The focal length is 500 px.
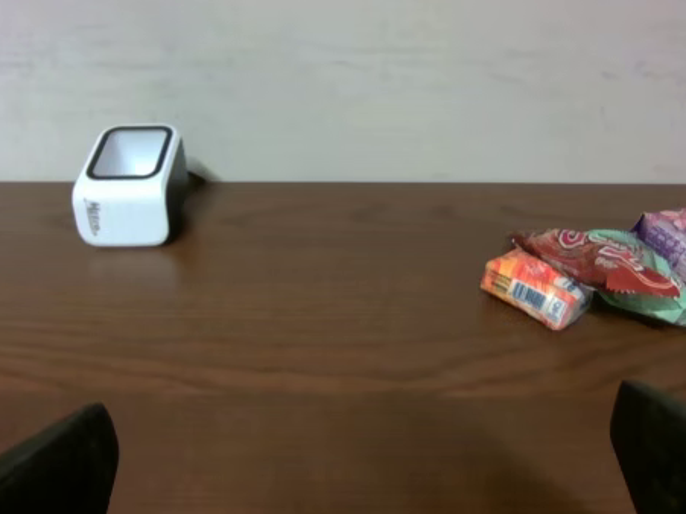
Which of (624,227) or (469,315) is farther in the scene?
(624,227)

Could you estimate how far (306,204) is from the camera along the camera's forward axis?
0.572 m

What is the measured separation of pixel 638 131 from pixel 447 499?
52.1 cm

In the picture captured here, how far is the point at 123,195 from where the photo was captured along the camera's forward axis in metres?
0.465

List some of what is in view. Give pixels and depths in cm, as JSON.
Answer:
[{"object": "orange packet", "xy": [534, 286], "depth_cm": 37.6}]

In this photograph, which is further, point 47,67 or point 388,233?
point 47,67

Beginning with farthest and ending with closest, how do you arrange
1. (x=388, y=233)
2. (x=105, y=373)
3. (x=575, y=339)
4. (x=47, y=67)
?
(x=47, y=67) > (x=388, y=233) > (x=575, y=339) > (x=105, y=373)

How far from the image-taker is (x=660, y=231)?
403 mm

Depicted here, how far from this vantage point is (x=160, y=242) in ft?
1.592

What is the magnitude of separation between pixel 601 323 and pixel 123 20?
0.562 m

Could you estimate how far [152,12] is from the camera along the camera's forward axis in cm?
53.4

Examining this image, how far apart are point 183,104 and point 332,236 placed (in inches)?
9.82

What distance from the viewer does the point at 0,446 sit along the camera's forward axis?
0.292m

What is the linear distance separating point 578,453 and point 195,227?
0.408m

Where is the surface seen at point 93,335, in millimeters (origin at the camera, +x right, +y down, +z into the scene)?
(-190, 60, 378)

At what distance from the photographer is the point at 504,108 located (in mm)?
575

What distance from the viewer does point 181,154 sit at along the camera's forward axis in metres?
0.531

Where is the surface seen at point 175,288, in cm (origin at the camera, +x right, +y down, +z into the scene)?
(-14.4, 2.7, 42.8)
